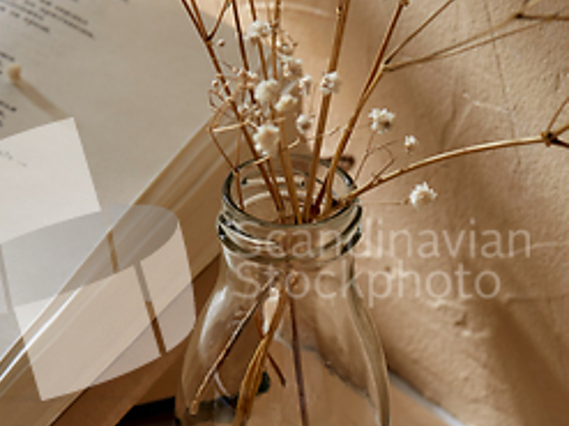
The physical width of the bottle neck comes out to 37 mm.
The bottle neck sits 441 mm from the camera.
